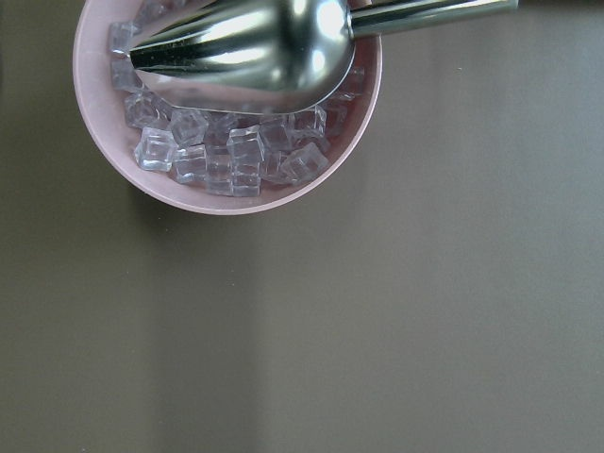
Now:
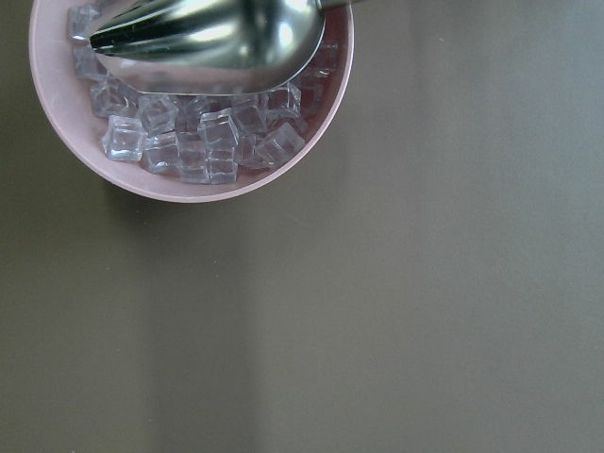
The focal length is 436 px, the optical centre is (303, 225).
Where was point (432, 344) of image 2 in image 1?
[439, 362]
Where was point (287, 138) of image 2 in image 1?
[311, 156]
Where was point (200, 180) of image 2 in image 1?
[224, 192]
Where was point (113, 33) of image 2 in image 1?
[153, 49]
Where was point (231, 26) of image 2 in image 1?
[267, 50]
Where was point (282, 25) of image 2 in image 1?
[316, 51]
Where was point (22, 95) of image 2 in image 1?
[54, 101]
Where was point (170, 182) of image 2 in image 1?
[195, 193]
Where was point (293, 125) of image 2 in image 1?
[317, 145]
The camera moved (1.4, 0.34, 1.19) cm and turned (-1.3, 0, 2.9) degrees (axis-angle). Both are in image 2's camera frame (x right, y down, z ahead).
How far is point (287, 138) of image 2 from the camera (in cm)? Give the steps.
Same point in image 1: (311, 156)
Lens distortion: small
With the camera's turn undone = (311, 156) rotated by (1.3, 0, -2.9) degrees = (307, 146)
Shift in x = 307 - 287 = 20 px
Pixels from centre = 307 - 303 = 4 px
Depth = (focal length * move right - pixels from centre * move ahead) / shift = (436 * 1.4 - 4 * 1.19) / 20 = (610.4 - 4.76) / 20 = 605.64 / 20 = 30.3 cm
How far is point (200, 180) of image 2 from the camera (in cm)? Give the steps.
Same point in image 1: (224, 192)
Lens distortion: small
With the camera's turn undone = (224, 192) rotated by (1.3, 0, -2.9) degrees = (222, 186)
Shift in x = 222 - 200 = 22 px
Pixels from centre = 222 - 303 = -81 px
Depth = (focal length * move right - pixels from centre * move ahead) / shift = (436 * 1.4 - (-81) * 1.19) / 22 = (610.4 - (-96.39)) / 22 = 706.79 / 22 = 32.1 cm
